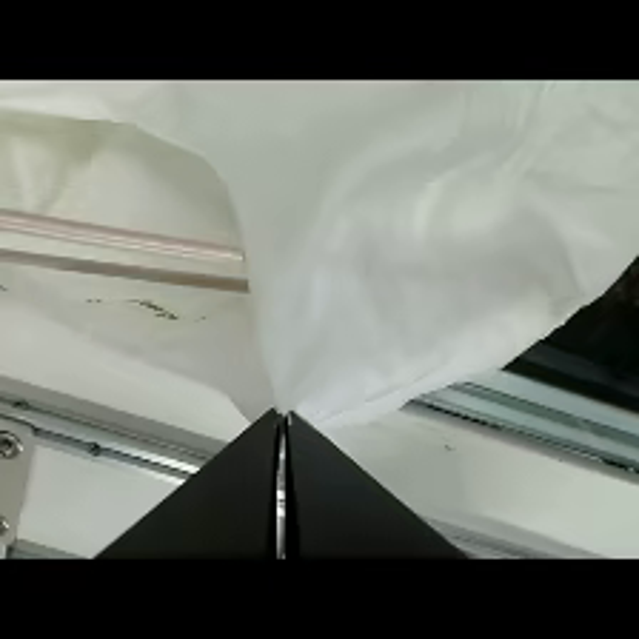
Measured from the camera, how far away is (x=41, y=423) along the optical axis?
0.45 m

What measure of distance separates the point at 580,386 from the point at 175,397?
0.861 ft

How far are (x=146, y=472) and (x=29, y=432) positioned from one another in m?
0.09

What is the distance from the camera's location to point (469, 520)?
46.5 cm

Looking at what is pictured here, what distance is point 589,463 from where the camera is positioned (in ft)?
1.45

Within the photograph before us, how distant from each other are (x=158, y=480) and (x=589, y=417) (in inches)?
11.54

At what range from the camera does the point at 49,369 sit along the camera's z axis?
43.9 centimetres

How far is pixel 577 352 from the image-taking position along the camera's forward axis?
1.337 ft

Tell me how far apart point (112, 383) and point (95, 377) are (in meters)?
0.01

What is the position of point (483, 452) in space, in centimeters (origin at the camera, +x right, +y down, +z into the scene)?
(13.9, 6.8, 44.2)

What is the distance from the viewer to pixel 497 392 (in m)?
0.42

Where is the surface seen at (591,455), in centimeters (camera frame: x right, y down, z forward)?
(21.0, 6.9, 43.8)

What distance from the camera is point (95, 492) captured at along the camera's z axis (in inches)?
18.59

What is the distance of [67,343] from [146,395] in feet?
0.20

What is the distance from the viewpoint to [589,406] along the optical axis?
0.42m

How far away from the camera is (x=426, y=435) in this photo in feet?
1.44

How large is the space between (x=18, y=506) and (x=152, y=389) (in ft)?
0.47

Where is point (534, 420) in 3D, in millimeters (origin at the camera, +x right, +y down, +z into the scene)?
(169, 46, 431)
